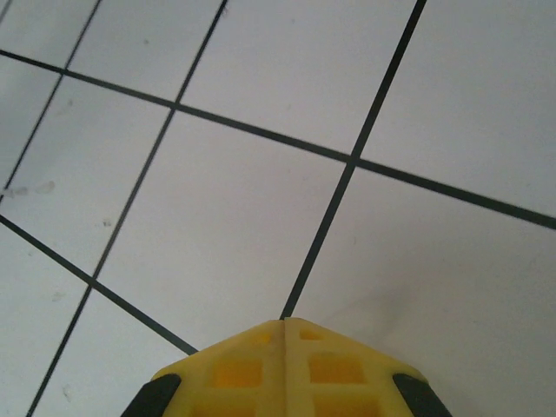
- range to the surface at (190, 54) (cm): 18.4
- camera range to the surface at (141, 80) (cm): 19.3
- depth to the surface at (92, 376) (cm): 16.1
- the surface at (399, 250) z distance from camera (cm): 12.6
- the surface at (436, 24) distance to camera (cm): 13.9
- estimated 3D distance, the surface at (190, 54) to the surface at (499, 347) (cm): 19.0
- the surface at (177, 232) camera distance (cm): 16.2
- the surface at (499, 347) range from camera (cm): 10.9
